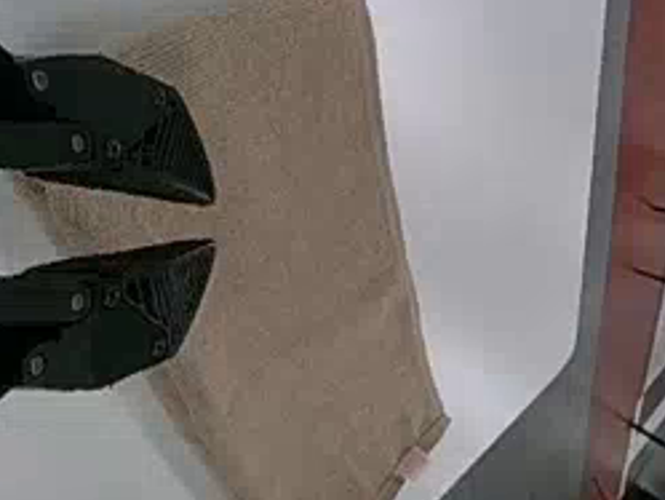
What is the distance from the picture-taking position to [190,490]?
0.370 metres

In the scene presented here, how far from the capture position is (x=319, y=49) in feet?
0.881

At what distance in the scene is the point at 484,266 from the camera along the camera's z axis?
1.619ft

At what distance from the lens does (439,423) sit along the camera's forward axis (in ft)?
1.646

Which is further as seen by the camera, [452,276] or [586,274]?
[586,274]

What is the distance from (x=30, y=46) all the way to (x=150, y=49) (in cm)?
4.0

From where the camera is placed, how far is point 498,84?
0.396 metres

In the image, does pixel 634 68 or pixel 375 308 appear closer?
pixel 375 308

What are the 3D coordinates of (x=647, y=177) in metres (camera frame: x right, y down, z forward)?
(1.675, -0.382, 2.872)

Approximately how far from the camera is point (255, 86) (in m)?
0.259

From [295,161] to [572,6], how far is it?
272 millimetres

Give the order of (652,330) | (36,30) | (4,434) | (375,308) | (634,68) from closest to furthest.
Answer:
(36,30)
(4,434)
(375,308)
(634,68)
(652,330)

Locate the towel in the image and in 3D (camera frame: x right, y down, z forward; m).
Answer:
(303, 236), at (-0.015, -0.007, 0.314)

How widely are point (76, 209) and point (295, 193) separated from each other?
0.334ft

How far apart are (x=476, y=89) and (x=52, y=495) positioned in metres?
0.338

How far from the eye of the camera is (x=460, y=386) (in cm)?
55.9

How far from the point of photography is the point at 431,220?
41.6 cm

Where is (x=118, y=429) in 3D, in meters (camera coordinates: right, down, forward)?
(-0.108, 0.091, 0.317)
